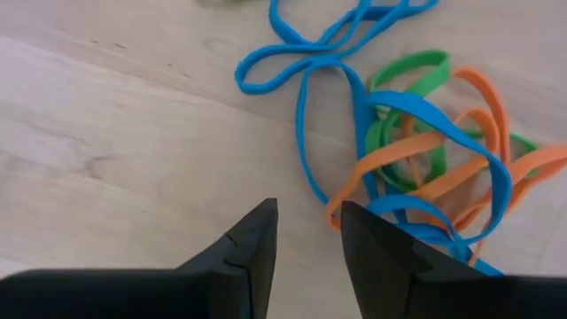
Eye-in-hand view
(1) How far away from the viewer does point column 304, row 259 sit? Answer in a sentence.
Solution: The camera is separated from point column 304, row 259 by 13cm.
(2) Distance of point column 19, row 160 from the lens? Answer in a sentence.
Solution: The camera's distance to point column 19, row 160 comes out to 12cm.
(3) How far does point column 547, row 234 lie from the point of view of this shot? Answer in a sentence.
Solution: Point column 547, row 234 sits 13cm from the camera.
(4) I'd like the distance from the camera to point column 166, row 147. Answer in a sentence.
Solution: From where the picture was taken, point column 166, row 147 is about 12cm away.
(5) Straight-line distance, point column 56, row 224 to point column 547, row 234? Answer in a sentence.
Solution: As the crow flies, point column 56, row 224 to point column 547, row 234 is 22cm.
